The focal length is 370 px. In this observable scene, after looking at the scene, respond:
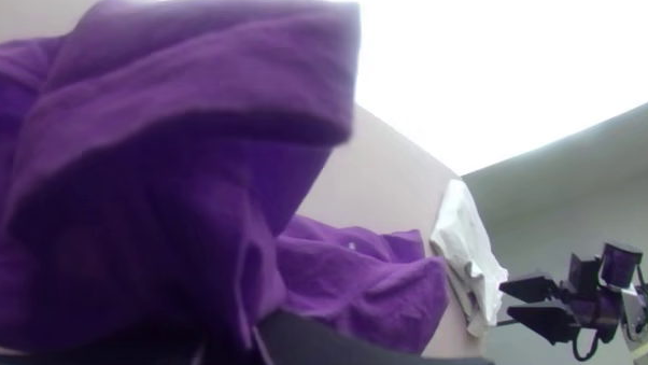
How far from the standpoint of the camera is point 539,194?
1855mm

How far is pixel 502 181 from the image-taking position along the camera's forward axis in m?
1.895

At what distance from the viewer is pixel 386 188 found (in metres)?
0.595

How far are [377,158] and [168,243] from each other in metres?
0.546

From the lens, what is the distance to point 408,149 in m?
0.726

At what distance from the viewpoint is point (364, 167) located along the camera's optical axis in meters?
0.557

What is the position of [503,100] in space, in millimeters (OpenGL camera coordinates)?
(479, 212, -878)

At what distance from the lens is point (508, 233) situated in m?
1.999

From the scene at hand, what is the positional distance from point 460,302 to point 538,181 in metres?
1.480

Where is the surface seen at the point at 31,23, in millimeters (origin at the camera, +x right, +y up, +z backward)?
(-238, 147, -225)

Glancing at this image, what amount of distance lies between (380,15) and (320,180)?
1.085 feet

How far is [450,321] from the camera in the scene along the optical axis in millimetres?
662

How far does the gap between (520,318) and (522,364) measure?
5.153 feet

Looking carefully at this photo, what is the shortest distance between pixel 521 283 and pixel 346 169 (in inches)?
12.58

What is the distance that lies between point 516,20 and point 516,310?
527 millimetres

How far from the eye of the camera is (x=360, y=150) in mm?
564

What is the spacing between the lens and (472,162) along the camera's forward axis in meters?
1.203

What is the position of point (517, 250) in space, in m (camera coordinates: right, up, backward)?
(1.145, -0.356, -1.928)
